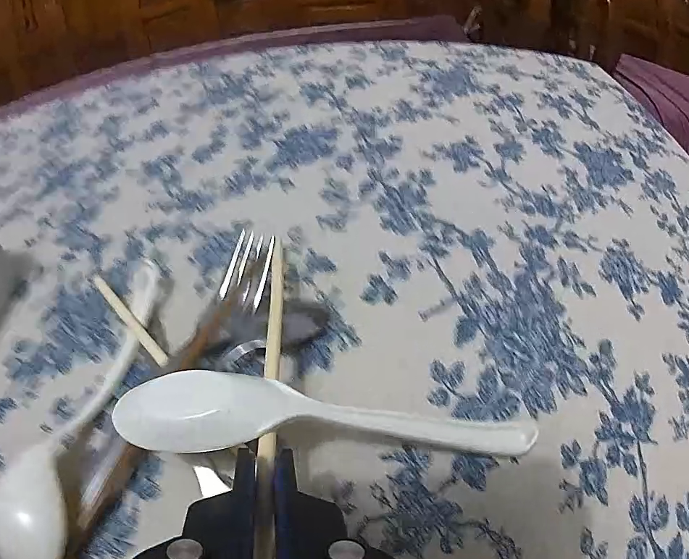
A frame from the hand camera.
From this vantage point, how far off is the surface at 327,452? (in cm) Depth: 16.0 cm.
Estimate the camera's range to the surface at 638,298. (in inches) That's 8.1 in.
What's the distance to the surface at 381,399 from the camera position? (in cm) Approximately 17.5 cm.
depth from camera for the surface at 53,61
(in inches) 43.1 in or so.
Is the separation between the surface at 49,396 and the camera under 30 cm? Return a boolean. true
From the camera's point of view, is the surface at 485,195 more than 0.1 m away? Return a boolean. true
